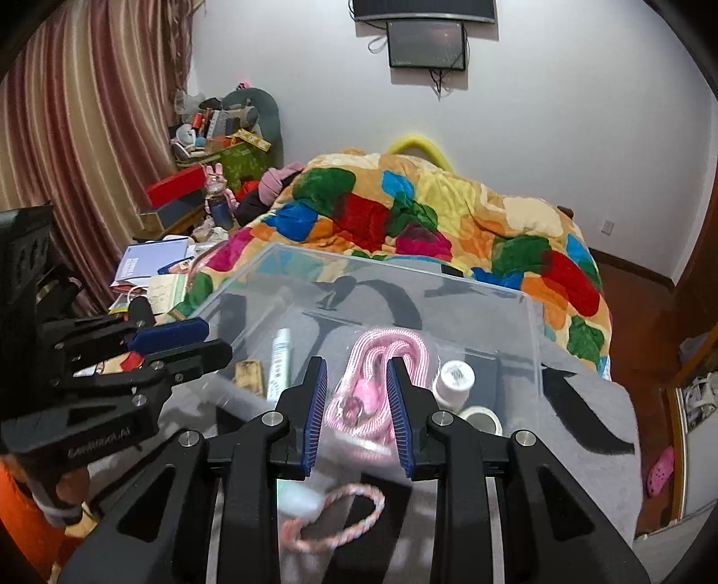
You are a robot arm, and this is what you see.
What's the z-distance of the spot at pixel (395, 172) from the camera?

0.692 meters

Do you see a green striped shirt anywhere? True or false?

False

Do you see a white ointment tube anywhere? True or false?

True

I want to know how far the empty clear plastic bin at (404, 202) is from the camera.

Not found

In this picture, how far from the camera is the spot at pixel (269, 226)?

0.630 meters

